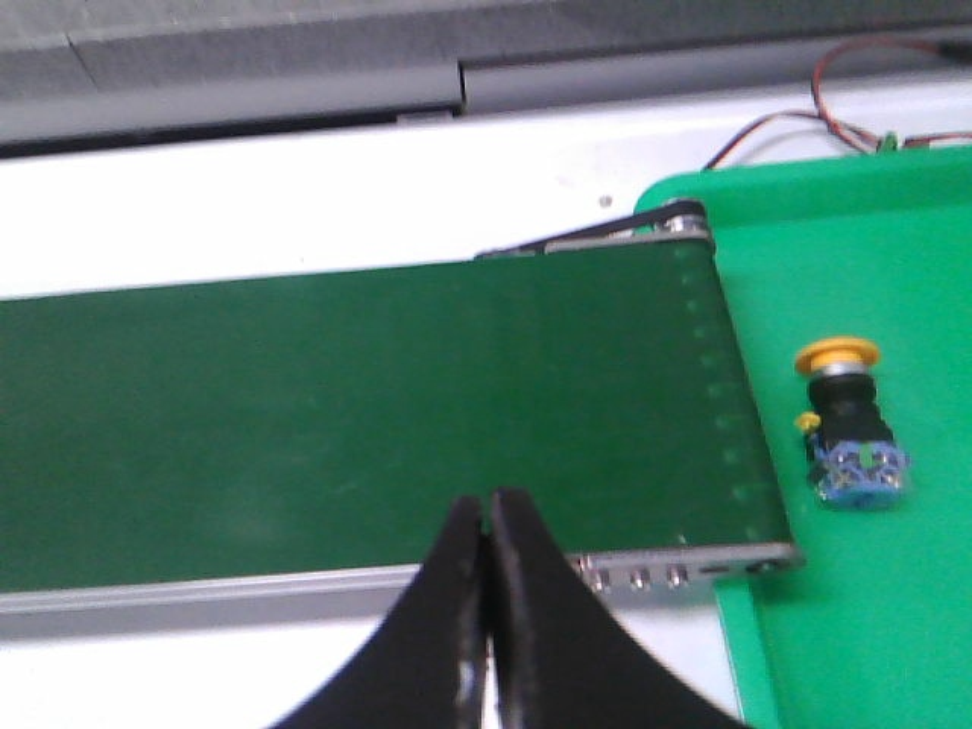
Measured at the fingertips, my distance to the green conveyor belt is 183 millimetres.
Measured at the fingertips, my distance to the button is 237 millimetres.
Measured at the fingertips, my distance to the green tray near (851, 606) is 239 millimetres.
